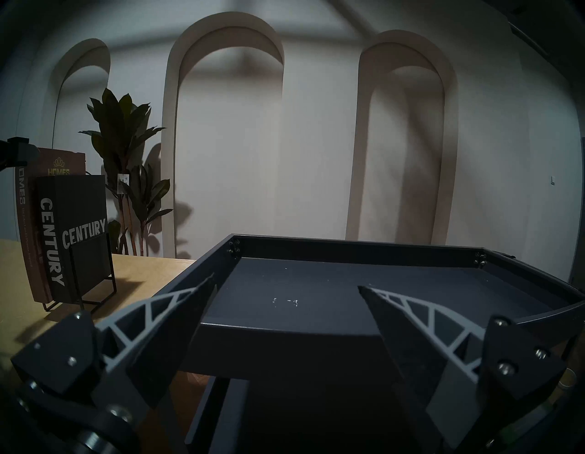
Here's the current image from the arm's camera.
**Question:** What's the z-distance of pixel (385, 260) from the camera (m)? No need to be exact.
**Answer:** 0.5 m

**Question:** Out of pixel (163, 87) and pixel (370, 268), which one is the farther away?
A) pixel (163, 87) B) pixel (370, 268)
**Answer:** A

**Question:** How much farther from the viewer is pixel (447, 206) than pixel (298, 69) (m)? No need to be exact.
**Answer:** 0.2 m

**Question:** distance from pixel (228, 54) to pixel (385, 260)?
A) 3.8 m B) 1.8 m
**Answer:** B

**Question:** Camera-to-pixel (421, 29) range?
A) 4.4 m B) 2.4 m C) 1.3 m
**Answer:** C

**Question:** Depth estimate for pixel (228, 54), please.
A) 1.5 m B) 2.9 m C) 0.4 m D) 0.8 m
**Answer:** A

